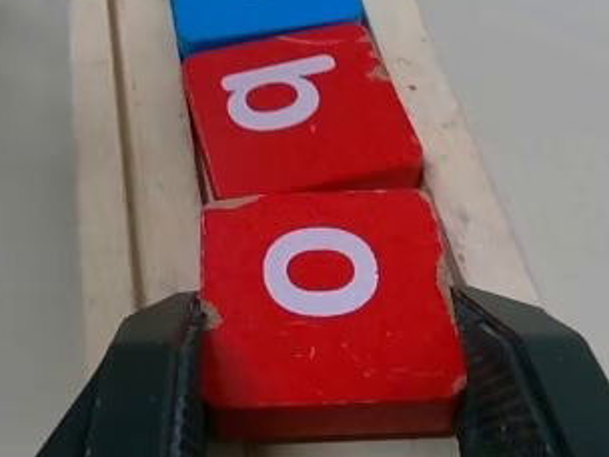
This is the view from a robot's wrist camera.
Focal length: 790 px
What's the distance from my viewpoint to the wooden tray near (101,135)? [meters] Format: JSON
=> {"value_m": 0.128}
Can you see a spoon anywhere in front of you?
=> No, there is no spoon in view.
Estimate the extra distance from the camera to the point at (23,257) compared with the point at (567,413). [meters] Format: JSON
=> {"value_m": 0.046}
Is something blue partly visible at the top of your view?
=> Yes, it is.
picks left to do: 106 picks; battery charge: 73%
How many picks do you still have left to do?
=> 106 picks
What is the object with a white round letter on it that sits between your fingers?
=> It is a red block with the letter o on it.
